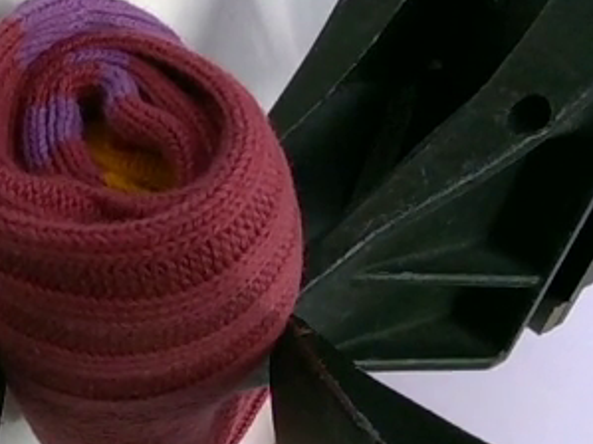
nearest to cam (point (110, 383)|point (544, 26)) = point (110, 383)
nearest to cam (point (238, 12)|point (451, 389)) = point (238, 12)
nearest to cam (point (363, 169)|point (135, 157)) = point (135, 157)
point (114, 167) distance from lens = 11.5 centimetres
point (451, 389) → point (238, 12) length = 45.1 centimetres
